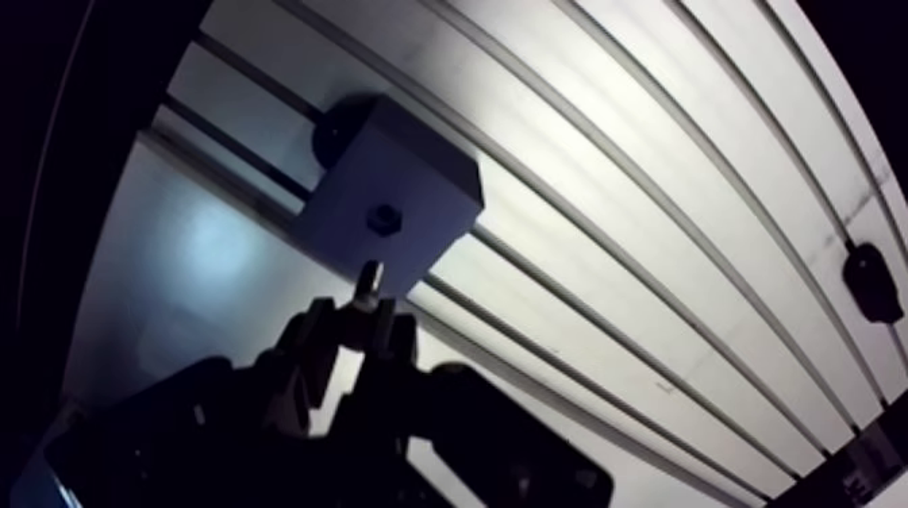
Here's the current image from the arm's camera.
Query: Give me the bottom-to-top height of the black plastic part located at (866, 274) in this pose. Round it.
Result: 1 inch
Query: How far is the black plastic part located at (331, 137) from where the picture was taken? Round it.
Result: 12 inches
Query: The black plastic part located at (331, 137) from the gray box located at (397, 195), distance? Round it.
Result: 3 inches
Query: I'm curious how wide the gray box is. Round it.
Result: 3 inches
